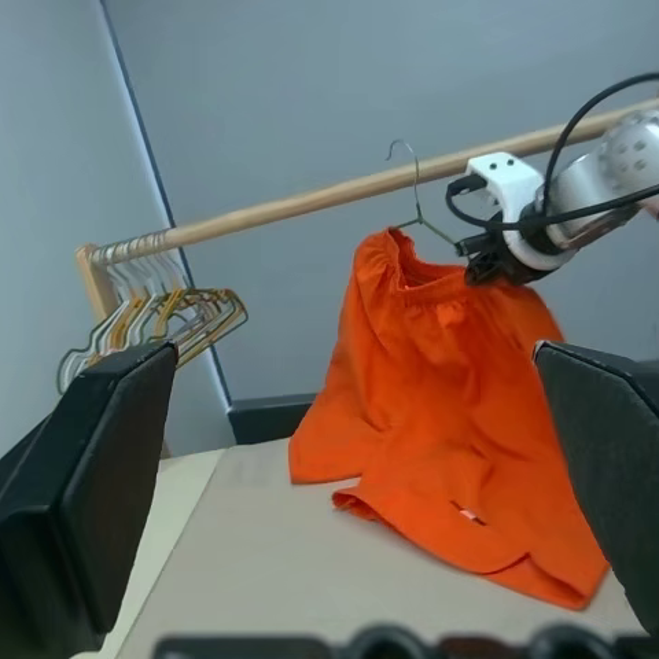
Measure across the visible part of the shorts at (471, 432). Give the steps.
Real span ≈ 25.7 cm
Edges: (421, 548), (534, 291)
Apparent span = sqrt((534 - 421)^2 + (548 - 291)^2) = 281 px
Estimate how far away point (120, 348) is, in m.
0.712
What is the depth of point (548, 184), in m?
0.404
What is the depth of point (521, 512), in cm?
46.3
